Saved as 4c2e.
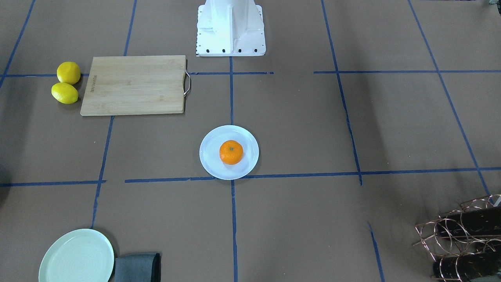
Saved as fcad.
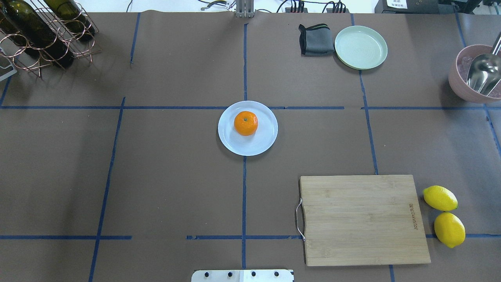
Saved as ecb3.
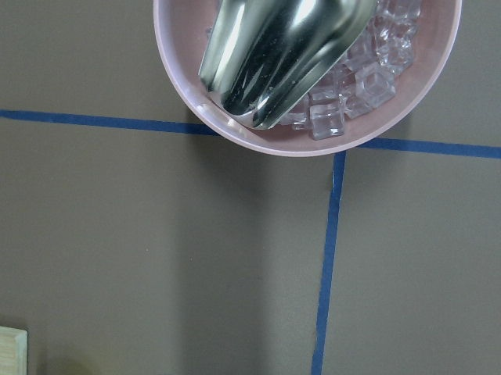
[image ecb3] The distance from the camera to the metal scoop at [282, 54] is 26 cm.
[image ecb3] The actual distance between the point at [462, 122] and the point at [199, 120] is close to 24 cm.
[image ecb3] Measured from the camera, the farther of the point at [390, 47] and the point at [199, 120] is the point at [199, 120].
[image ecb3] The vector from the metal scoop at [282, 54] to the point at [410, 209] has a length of 18 cm.
